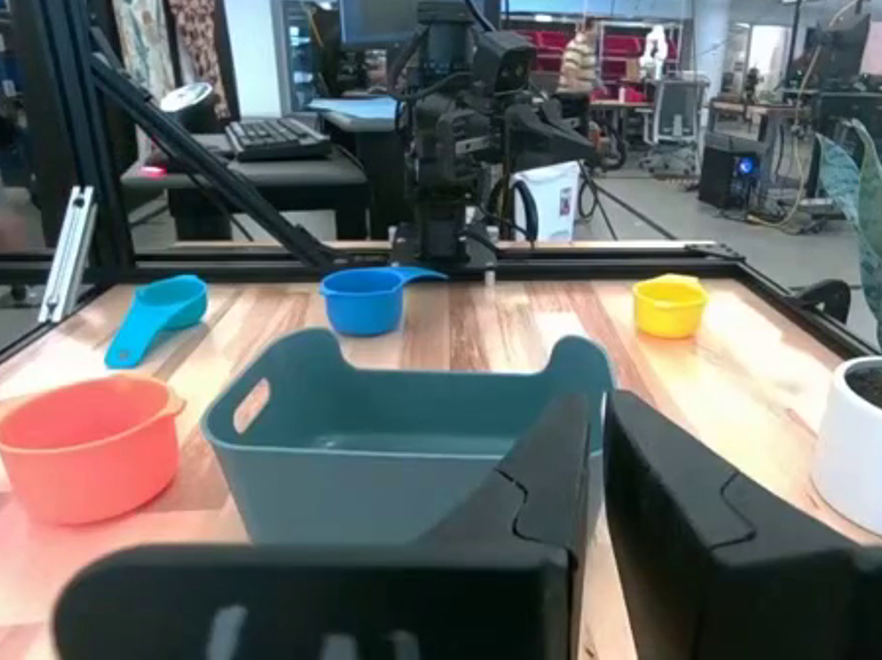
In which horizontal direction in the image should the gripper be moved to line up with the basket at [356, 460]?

left

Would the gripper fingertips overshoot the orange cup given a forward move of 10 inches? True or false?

true

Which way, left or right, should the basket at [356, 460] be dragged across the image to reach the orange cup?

left

